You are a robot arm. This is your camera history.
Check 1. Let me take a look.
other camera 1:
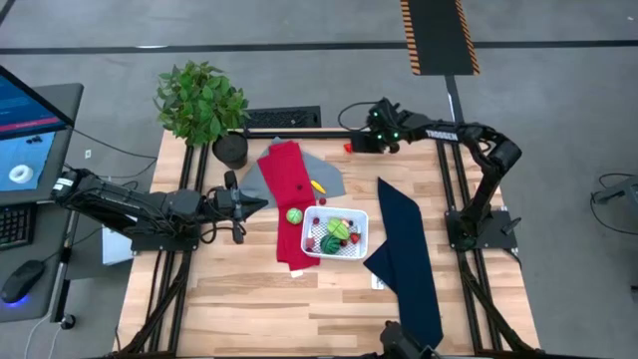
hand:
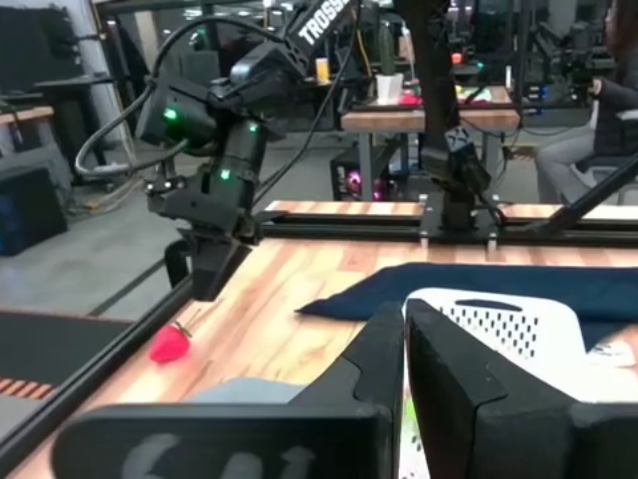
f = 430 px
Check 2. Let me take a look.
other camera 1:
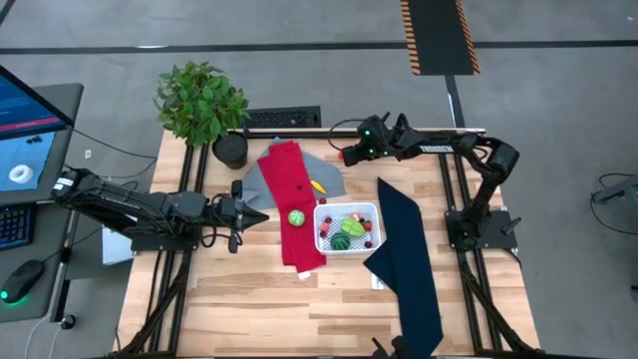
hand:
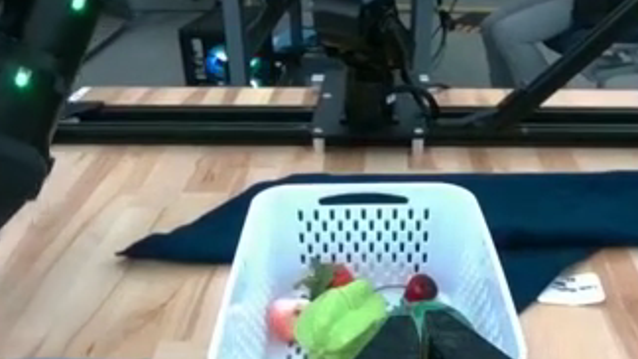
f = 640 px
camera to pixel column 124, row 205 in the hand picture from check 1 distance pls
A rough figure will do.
3.8 m
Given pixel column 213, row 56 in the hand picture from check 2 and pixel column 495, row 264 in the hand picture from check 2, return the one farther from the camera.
pixel column 213, row 56 in the hand picture from check 2
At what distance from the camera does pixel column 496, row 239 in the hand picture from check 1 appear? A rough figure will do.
0.6 m
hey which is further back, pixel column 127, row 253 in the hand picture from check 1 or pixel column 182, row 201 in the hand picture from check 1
pixel column 127, row 253 in the hand picture from check 1
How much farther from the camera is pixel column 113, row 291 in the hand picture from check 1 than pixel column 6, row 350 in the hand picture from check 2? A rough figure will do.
2.0 m
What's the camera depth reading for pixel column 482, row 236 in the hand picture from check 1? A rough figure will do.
0.7 m
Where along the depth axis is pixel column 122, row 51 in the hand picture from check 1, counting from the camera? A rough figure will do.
4.8 m
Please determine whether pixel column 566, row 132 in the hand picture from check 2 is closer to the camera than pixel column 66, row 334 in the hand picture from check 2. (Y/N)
N
